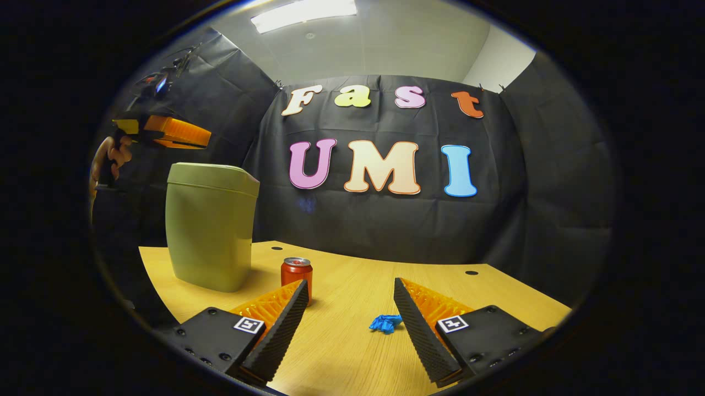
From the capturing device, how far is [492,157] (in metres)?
0.668

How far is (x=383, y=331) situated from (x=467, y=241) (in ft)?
2.202

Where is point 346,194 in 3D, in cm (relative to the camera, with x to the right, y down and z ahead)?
(-4.2, -4.9, 88.1)

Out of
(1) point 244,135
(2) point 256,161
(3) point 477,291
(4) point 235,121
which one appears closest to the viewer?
(3) point 477,291

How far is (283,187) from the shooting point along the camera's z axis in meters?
1.018

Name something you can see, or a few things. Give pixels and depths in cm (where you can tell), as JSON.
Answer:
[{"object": "red pop can", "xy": [297, 272], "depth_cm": 29.3}, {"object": "wooden table", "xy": [341, 357]}, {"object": "crumpled blue paper", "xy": [385, 323], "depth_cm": 22.7}, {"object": "pale green bin", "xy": [212, 225], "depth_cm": 25.0}]

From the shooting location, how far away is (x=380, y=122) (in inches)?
34.25

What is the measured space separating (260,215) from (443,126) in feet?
4.283

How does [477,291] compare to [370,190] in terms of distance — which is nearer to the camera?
[477,291]

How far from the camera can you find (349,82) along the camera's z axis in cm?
97.3

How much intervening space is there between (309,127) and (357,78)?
1.885ft

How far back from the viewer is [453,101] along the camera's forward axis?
76.1 centimetres

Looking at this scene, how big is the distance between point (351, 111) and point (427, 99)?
0.490 metres

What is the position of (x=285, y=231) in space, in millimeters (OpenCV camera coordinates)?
(-426, 194, 996)

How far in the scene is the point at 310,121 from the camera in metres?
1.008

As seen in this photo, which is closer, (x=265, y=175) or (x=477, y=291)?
(x=477, y=291)

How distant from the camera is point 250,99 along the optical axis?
84.5cm

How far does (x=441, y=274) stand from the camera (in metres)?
0.556
